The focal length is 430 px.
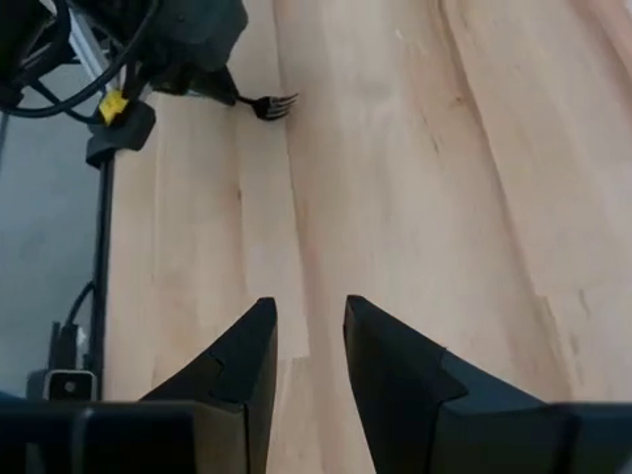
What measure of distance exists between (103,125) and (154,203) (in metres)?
0.107

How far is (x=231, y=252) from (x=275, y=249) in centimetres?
4.0

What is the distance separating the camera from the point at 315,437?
267 millimetres

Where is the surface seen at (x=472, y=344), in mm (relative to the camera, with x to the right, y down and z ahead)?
(88, 61, 251)

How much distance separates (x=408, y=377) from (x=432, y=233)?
0.216 meters

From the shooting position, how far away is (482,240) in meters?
0.266

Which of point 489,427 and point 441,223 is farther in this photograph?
point 441,223

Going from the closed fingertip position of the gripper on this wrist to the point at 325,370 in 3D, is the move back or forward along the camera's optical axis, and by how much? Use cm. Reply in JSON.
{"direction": "forward", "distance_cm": 16.8}

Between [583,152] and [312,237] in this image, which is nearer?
[583,152]

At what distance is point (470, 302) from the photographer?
0.258 m

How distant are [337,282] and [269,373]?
21.5 centimetres

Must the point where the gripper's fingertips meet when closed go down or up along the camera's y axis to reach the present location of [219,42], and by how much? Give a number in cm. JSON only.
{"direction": "up", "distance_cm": 14.2}

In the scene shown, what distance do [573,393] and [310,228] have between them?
7.11 inches

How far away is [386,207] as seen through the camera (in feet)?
0.967

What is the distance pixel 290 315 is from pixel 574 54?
0.244 metres

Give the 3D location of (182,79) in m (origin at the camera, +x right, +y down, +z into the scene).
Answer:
(-0.097, -0.114, 0.300)

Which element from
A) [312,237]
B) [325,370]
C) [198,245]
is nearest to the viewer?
[325,370]

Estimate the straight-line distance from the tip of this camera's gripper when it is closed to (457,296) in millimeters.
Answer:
174

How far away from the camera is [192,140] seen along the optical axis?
0.385 m

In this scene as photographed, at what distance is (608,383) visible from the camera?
223mm

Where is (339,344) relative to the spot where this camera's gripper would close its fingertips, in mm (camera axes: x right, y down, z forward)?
(15, 51, 170)

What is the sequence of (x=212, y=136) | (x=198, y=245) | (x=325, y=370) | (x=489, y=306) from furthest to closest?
(x=212, y=136) → (x=198, y=245) → (x=325, y=370) → (x=489, y=306)

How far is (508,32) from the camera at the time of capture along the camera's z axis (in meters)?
0.299

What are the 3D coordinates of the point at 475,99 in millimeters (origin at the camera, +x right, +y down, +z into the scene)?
(105, -91, 293)

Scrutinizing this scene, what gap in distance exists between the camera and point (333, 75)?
0.344 meters

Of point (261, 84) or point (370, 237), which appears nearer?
point (370, 237)

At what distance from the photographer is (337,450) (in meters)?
0.260
